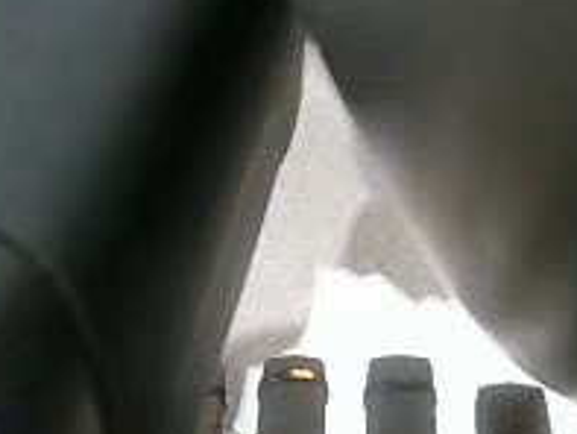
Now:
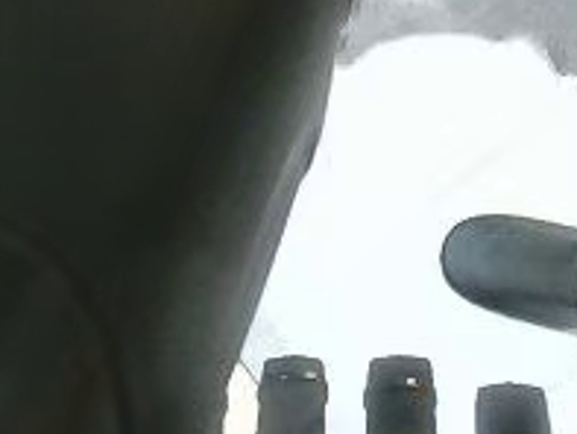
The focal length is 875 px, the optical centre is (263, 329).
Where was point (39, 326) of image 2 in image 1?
on the gripper
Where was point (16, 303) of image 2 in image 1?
on the gripper
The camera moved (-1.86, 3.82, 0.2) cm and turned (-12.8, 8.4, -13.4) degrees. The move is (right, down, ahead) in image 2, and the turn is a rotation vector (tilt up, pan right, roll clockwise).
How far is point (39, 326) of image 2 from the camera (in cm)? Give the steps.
In image 1: it moves with the camera, so can't triangulate
Estimated depth ≈ 5.1 cm
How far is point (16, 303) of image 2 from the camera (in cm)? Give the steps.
In image 1: it moves with the camera, so can't triangulate
Estimated depth ≈ 5.1 cm
